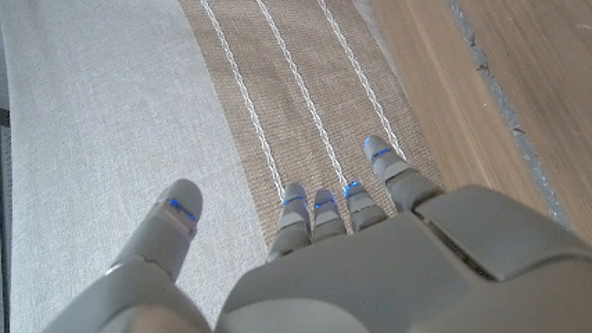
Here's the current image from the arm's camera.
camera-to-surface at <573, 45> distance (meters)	0.16
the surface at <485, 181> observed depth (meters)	0.33
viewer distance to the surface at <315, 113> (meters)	0.56
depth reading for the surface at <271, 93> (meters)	0.60
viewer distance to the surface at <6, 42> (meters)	0.81
